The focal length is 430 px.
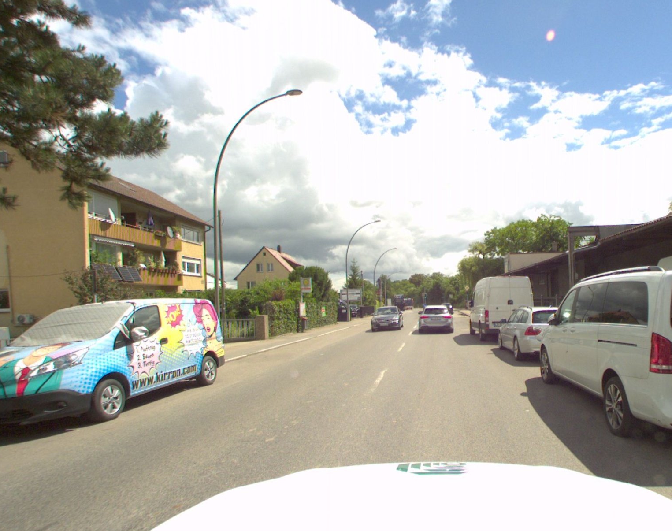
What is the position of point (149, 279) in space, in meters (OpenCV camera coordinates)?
(-12.65, 1.14, 33.71)

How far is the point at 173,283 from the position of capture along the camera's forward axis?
36472 millimetres

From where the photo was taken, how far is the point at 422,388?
24.1 ft

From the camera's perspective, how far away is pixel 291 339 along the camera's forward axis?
2153 cm

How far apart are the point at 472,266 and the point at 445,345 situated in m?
62.8

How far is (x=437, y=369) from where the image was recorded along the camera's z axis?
30.3 ft

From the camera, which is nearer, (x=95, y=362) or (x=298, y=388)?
(x=95, y=362)

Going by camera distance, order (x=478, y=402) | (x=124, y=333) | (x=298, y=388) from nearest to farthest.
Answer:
(x=478, y=402) → (x=124, y=333) → (x=298, y=388)

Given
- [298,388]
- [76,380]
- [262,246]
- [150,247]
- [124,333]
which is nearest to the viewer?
[76,380]

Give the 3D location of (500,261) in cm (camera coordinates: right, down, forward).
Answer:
(2876, -84, 7034)

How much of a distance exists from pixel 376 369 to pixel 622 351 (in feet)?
20.7

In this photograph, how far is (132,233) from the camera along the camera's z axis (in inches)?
1278

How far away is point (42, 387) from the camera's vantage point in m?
6.36

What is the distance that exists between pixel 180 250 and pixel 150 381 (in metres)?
32.0

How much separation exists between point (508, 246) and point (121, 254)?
2154 inches

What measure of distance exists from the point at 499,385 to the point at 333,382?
127 inches

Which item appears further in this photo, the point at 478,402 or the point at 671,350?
the point at 478,402

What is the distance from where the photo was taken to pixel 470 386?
23.5ft

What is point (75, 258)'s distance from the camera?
2826 centimetres

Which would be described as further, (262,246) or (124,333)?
(262,246)

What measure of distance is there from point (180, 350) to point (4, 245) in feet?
84.3

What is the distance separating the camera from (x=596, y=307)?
5046mm

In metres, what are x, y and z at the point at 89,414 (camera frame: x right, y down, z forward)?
(-3.38, 2.13, 6.81)
